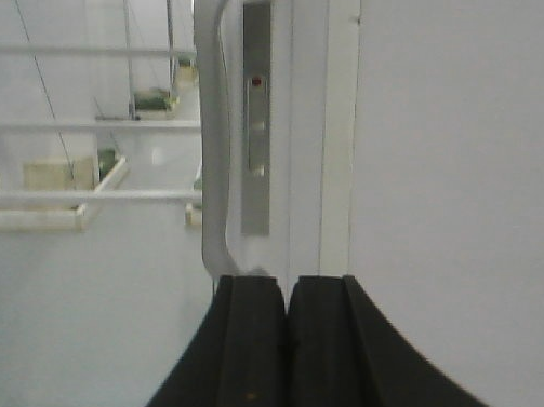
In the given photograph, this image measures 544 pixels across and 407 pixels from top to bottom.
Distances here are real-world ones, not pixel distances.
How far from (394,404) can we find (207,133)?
1.307 feet

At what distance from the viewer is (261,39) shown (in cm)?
46.7

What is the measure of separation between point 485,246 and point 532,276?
0.216 ft

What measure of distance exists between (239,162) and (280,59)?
100mm

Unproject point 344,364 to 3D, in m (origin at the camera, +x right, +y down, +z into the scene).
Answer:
(0.012, 0.026, 0.090)

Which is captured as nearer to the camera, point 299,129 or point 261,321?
point 261,321

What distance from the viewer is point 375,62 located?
19.38 inches

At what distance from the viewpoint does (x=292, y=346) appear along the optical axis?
0.093 meters

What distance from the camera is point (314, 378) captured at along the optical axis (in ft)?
0.283

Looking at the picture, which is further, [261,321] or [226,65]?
[226,65]

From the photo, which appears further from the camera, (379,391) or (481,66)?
(481,66)

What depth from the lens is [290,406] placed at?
80mm

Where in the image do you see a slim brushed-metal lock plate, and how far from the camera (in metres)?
[255,114], 0.482 metres

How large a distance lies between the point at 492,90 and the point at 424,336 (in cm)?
26.9

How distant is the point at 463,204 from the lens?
0.542 metres

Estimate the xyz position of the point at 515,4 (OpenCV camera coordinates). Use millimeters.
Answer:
(225, -185, 485)

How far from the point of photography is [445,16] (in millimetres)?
483

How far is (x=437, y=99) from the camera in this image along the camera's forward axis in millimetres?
507
